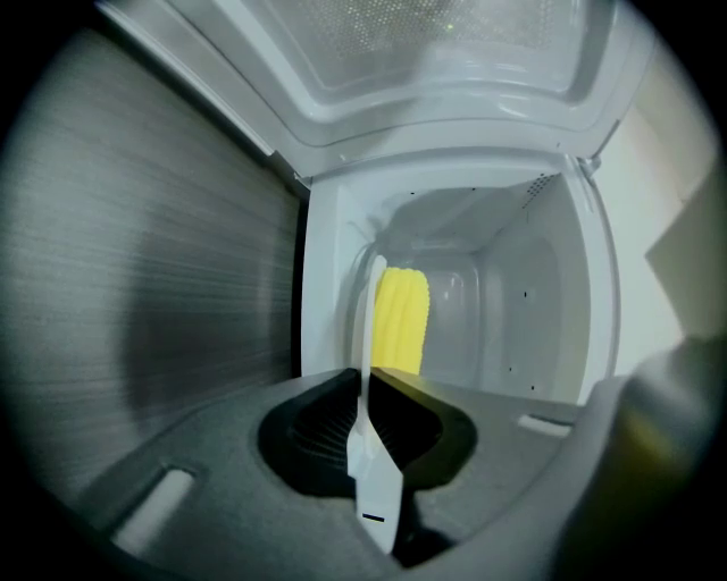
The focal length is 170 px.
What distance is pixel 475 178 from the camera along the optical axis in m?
0.104

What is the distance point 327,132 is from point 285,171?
4.8cm

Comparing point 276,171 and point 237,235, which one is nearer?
point 237,235

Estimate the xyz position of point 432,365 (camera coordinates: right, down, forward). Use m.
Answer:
(0.144, 0.163, 0.330)

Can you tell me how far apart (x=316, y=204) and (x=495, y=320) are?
0.316m

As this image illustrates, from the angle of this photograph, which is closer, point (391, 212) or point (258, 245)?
point (258, 245)

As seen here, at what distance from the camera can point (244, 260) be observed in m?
0.093

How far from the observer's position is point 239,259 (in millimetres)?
89

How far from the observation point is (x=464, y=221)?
209 mm

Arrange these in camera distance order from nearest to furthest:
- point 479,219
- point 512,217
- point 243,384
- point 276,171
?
1. point 243,384
2. point 276,171
3. point 512,217
4. point 479,219

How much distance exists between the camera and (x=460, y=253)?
31.0cm

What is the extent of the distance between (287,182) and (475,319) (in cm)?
37.4

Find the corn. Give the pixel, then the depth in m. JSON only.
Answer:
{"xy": [401, 322], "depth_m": 0.131}

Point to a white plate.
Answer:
(369, 339)

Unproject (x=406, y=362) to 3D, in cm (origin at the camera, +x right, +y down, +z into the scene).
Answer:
(3.4, 6.0, 13.1)

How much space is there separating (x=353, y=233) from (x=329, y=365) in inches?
4.09

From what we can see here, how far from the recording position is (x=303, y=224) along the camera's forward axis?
0.485 feet

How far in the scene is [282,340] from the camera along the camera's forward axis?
0.393 ft

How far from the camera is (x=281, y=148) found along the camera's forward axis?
3.49 inches
